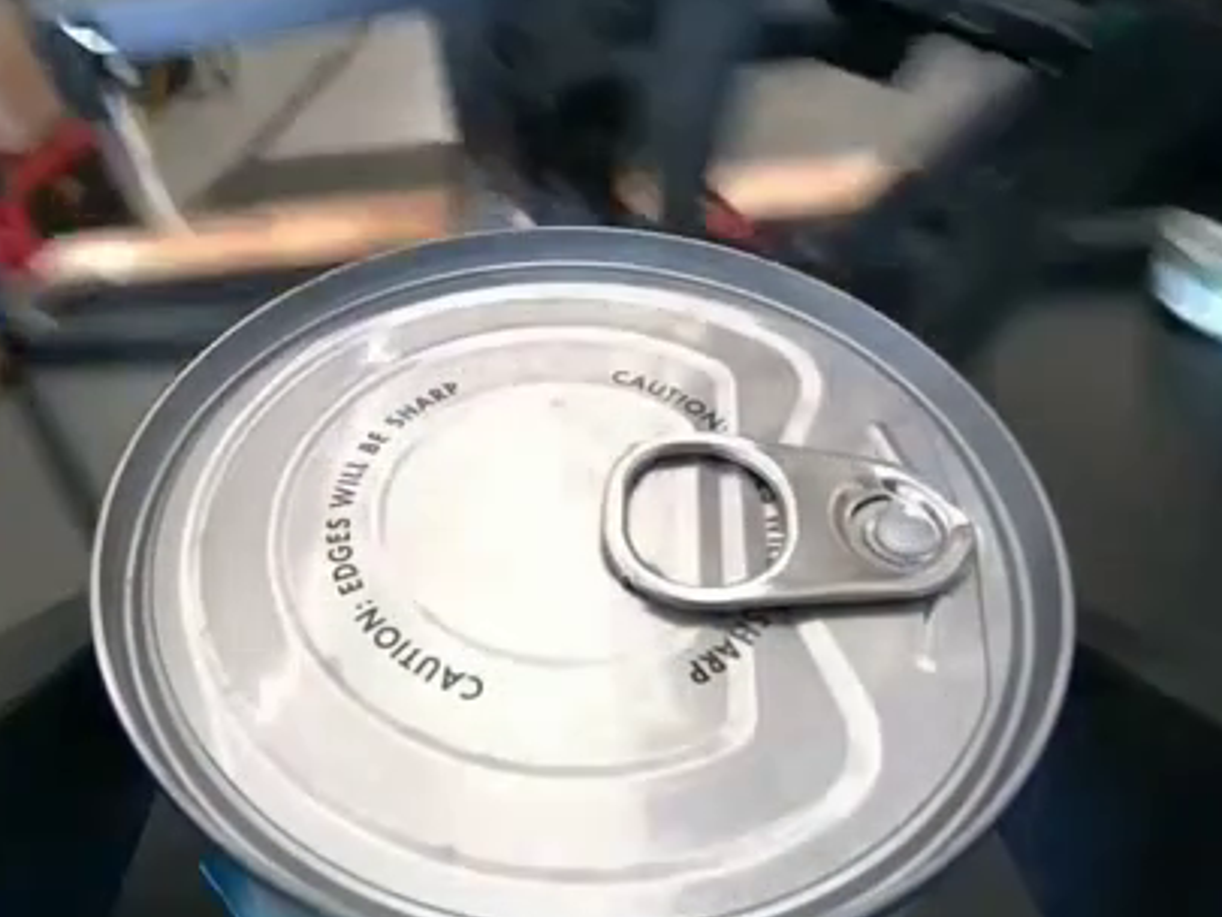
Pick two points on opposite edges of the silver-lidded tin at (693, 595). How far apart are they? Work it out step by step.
Physical size ≈ 8.4 cm
Opposite edges: (92, 595), (1072, 595)
Size in the image = 1072 - 92 = 980 px
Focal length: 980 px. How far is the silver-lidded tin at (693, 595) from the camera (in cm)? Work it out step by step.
Distance from the camera = focal length × physical size / size in the image = 980 × 8.4 / 980 = 8.4 cm
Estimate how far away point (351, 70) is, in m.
4.02
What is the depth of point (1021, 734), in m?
0.08
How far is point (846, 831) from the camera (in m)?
0.07
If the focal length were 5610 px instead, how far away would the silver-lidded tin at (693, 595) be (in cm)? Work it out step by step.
Distance from the camera = focal length × physical size / size in the image = 5610 × 8.4 / 980 = 48.1 cm
